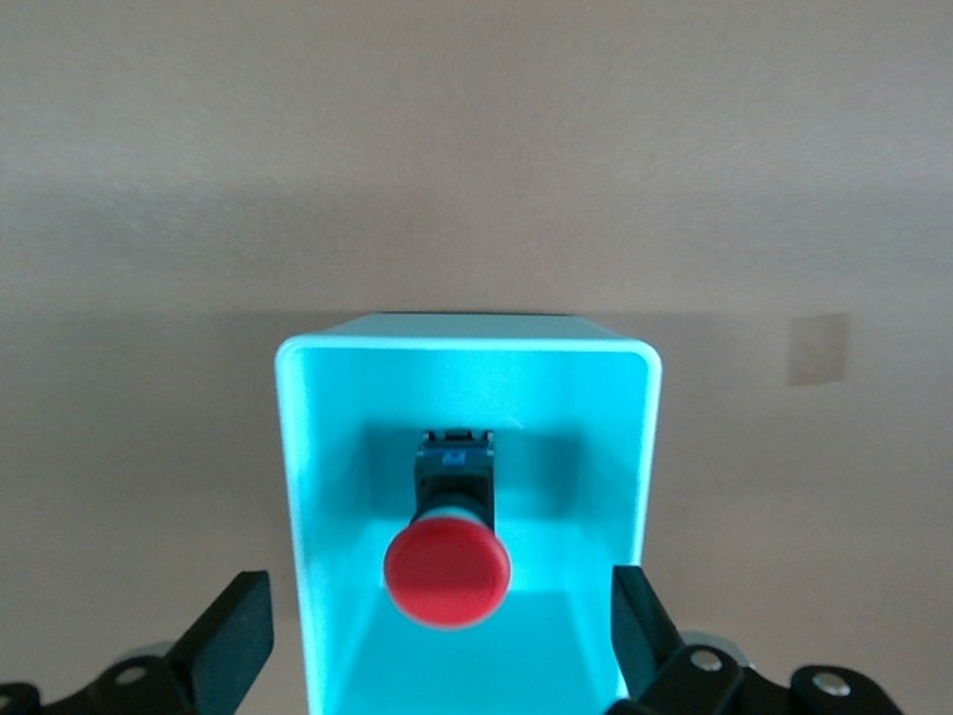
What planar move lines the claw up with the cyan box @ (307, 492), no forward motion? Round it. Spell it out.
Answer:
four centimetres left and two centimetres up
